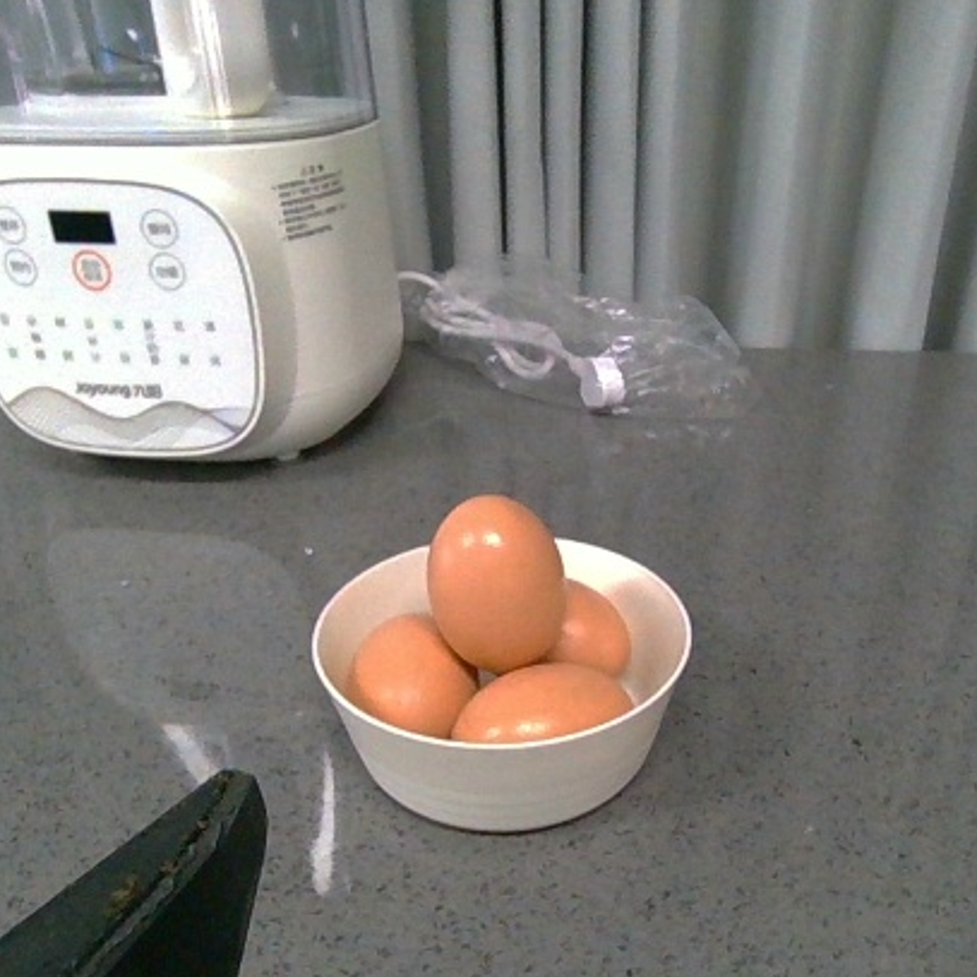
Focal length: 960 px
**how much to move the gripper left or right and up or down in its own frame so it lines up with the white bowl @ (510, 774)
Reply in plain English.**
Aligning the claw with the white bowl @ (510, 774) in the end effector's frame takes 2.1 cm left and 10.8 cm down.

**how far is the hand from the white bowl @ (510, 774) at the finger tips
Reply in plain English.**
The fingertips are 16.7 cm from the white bowl @ (510, 774).

